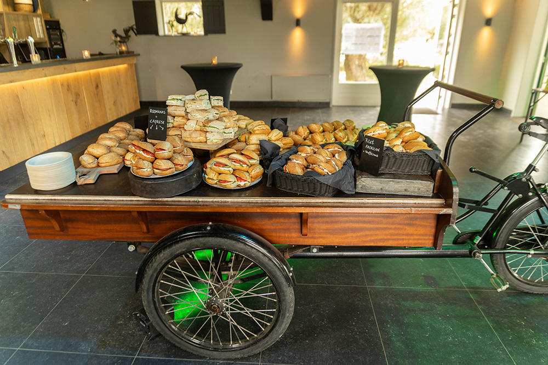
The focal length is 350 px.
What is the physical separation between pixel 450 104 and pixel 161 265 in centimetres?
789

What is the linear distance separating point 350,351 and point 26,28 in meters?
8.05

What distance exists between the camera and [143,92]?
325 inches

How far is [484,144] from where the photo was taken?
199 inches

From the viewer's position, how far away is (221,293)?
168cm

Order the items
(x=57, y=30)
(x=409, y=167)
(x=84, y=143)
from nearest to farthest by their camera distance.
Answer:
(x=409, y=167), (x=84, y=143), (x=57, y=30)

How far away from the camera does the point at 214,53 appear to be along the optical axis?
783cm

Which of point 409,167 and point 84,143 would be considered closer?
point 409,167

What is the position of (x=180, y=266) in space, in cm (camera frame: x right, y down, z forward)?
(-54, 49, 204)

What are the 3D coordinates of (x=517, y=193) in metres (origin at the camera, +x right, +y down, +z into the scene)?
(1.24, 0.06, 1.80)

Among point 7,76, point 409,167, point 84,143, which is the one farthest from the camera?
point 84,143

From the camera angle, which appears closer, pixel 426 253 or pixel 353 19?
pixel 426 253

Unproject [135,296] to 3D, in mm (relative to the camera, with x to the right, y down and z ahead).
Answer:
(-826, 681, 2096)

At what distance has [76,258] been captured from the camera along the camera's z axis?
249 cm

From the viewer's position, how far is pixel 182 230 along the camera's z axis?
4.97 ft

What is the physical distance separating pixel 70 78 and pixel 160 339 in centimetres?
455

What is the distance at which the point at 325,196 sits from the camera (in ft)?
5.14

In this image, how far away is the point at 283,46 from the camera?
772cm

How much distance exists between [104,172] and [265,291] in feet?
3.74

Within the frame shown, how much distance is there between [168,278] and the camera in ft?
7.21

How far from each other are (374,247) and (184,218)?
37.2 inches

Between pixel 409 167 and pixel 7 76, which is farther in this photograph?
pixel 7 76

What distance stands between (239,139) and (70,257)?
153 cm
